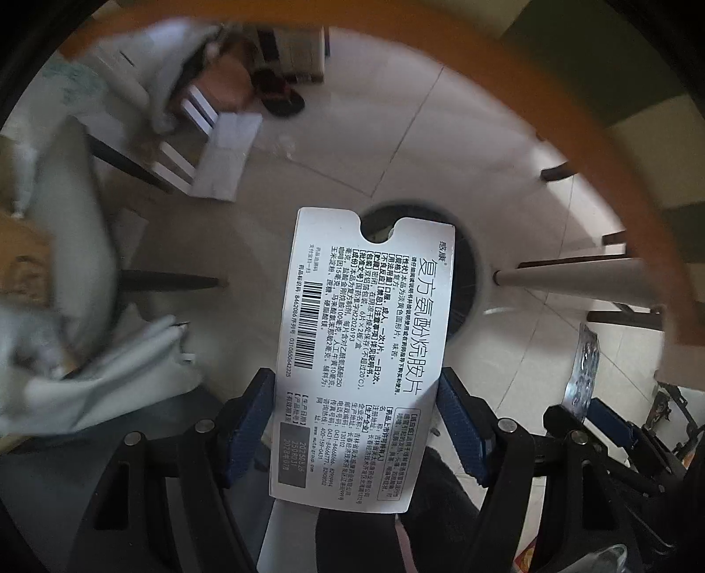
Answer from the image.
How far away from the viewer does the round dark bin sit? around 0.416 meters
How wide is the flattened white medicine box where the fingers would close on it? around 0.072 meters
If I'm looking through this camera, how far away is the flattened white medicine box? around 0.112 meters
